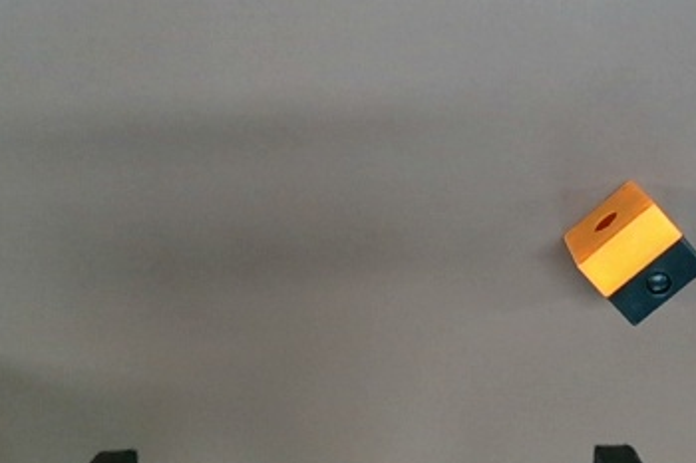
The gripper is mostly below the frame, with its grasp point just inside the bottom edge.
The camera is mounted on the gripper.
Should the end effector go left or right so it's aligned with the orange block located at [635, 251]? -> Right
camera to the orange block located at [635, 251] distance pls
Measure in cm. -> 54.9 cm
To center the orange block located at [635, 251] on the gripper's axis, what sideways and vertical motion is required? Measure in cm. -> 16.9 cm to the right, then 3.7 cm down
